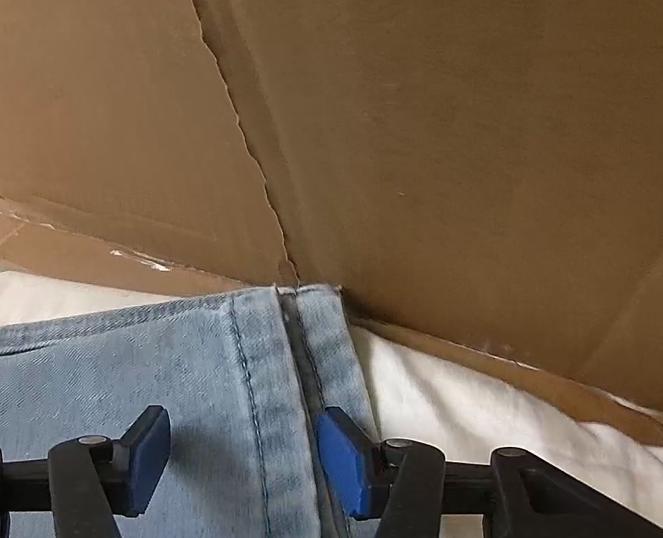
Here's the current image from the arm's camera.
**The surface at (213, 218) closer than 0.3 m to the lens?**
yes

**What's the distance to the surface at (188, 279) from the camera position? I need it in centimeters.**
22.9 cm

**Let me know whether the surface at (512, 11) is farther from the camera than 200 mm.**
no

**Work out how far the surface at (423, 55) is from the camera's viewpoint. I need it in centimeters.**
11.0 cm

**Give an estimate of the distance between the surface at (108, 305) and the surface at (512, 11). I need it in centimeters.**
19.7 cm

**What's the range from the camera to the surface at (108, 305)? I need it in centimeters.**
21.4 cm

